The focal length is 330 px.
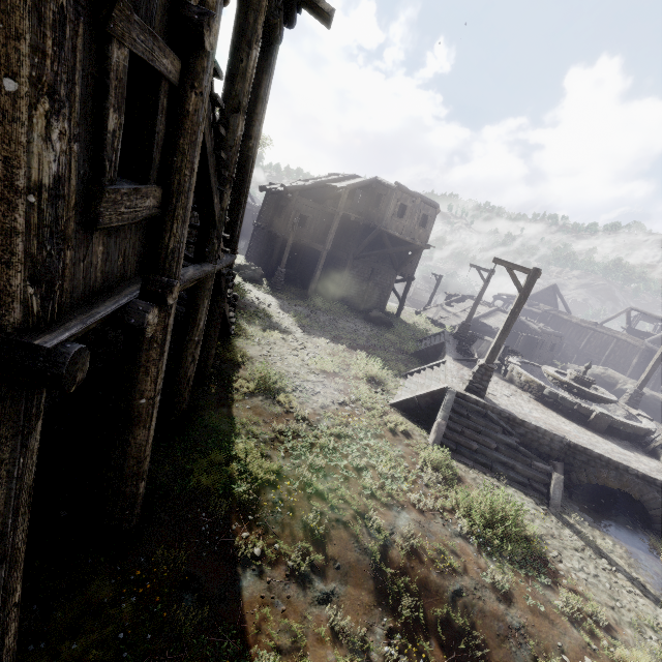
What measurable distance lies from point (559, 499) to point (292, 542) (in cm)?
837

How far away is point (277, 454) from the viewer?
7859 mm

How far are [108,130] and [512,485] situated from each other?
1213cm

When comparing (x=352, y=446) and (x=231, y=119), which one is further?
(x=352, y=446)

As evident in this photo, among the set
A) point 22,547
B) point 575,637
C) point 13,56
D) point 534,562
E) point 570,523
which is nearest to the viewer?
point 13,56

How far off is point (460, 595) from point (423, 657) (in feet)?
4.36

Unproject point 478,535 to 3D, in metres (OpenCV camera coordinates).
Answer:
(3.39, 4.69, 7.60)

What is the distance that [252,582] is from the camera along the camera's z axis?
5.32 meters

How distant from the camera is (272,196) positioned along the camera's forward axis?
87.5ft

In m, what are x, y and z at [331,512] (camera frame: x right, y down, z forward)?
(0.01, 3.74, 6.82)

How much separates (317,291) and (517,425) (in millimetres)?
19672

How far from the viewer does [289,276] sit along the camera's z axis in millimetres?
28656

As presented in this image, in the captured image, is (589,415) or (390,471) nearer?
(390,471)

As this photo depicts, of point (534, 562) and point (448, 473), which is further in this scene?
point (448, 473)

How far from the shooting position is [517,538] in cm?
795

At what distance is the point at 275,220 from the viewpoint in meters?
25.4

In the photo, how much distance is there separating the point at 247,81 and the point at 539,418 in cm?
1334

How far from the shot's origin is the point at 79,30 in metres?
2.04

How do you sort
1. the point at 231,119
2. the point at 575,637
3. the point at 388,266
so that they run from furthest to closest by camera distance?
the point at 388,266
the point at 575,637
the point at 231,119

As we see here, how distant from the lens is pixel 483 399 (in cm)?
1155

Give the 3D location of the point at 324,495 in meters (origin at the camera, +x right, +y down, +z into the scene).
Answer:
(-0.15, 3.56, 7.15)

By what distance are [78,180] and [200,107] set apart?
2003 millimetres

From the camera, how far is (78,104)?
218 centimetres
